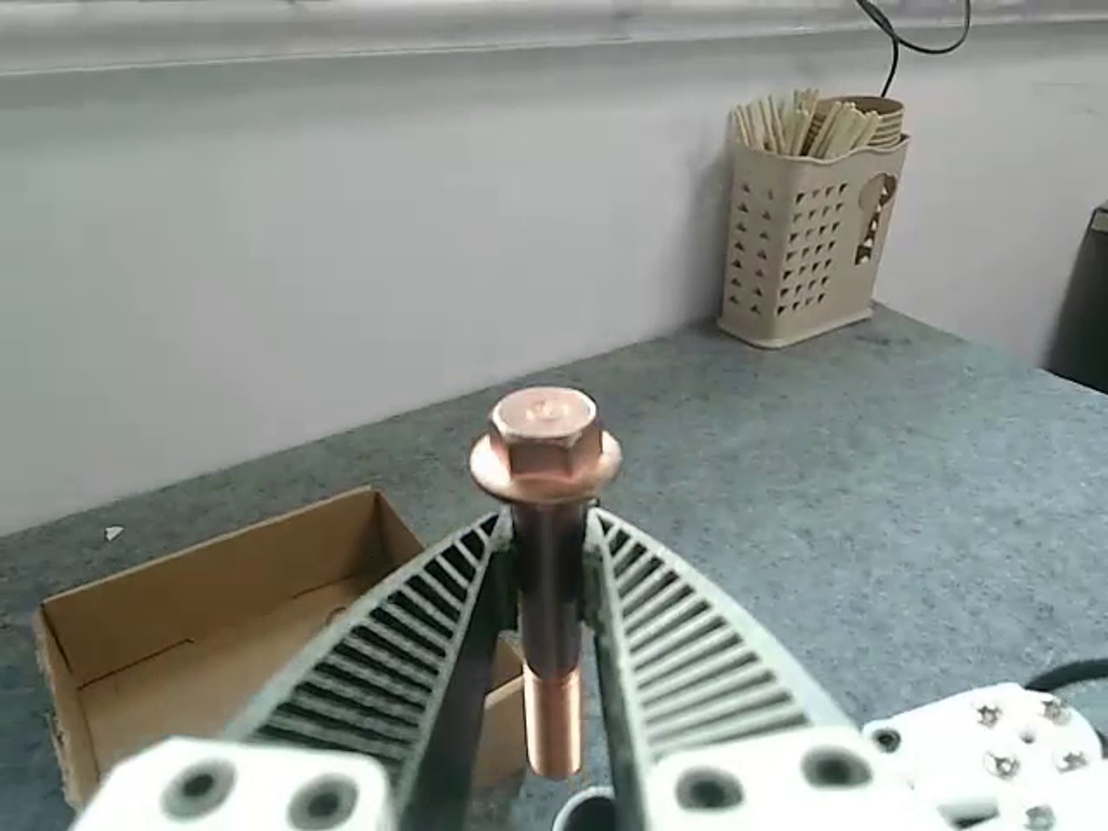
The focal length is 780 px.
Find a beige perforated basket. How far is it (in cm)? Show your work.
Location: (809, 217)
Opposite edges: (804, 338), (819, 160)
Size in the image = √((819 - 804)² + (338 - 160)²) = 179 px
Actual size ≈ 16.0 cm
Distance = focal length × actual size / size in the image = 780 × 16.0 / 179 = 69.7 cm
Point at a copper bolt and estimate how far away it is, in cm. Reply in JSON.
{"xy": [544, 459], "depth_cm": 12.0}
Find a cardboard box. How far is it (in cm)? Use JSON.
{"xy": [156, 650], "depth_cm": 37.4}
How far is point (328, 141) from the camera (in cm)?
46.2
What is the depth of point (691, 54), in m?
0.589
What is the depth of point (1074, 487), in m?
0.524
